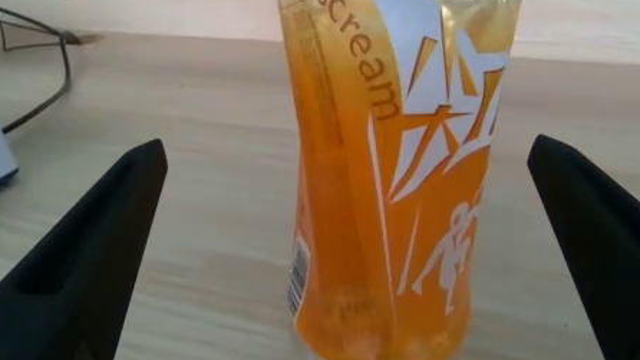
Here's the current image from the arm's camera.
The camera sees the bottle @ (398, 159) at a depth of 11.1 centimeters.
As for pixel (403, 175) and pixel (227, 271), the farther away is pixel (227, 271).
In camera coordinates, pixel (250, 138) has a depth of 34.6 centimeters.
